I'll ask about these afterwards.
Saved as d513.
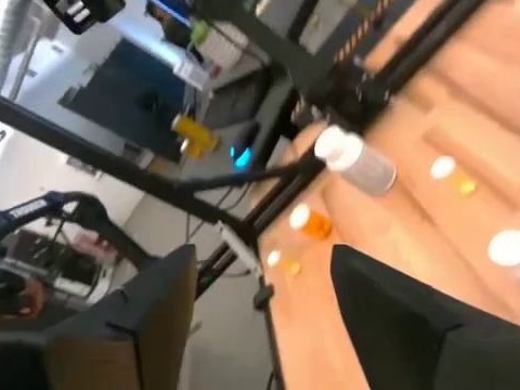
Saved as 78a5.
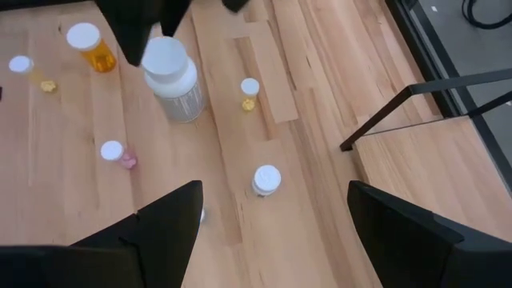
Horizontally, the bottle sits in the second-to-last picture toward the right.
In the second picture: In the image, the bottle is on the left.
